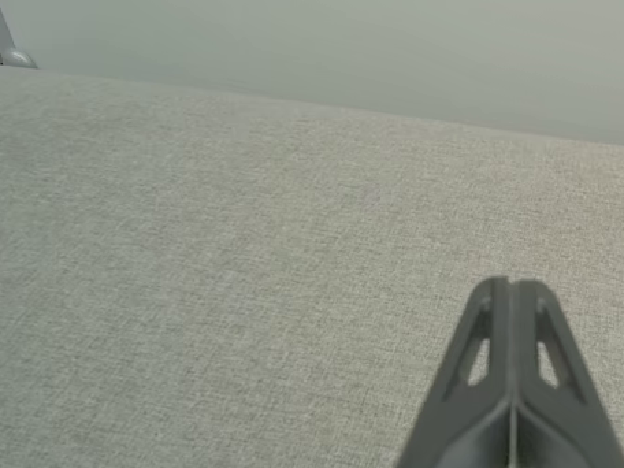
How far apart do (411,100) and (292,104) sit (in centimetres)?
22.8

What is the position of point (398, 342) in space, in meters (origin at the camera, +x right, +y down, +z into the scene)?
(0.036, 0.046, 0.284)

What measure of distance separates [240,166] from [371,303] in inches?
5.66

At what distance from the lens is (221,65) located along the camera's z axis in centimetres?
77.6

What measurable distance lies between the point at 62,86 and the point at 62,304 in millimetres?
257

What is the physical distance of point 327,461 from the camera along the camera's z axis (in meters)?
0.247

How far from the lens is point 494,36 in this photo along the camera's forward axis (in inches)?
23.96

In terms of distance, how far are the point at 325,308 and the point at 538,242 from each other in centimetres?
11.3

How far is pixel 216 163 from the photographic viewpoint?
41.6cm

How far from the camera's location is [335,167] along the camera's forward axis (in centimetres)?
40.3

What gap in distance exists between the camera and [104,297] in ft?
1.079

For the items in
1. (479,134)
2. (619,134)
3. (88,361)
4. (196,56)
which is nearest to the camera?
(88,361)

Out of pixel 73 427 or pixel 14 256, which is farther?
pixel 14 256

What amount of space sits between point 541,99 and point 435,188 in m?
0.306

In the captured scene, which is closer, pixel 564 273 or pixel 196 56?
pixel 564 273

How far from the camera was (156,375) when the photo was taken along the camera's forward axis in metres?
0.289

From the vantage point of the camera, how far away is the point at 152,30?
2.589 ft

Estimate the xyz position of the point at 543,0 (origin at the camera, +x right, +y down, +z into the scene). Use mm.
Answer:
(201, -207, 567)

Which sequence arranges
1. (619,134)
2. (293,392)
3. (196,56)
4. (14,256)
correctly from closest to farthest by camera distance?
1. (293,392)
2. (14,256)
3. (619,134)
4. (196,56)

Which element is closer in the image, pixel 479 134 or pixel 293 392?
pixel 293 392

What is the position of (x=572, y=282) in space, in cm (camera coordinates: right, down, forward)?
(12.1, 2.3, 30.1)

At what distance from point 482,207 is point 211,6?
0.475 m

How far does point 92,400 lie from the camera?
0.934 ft
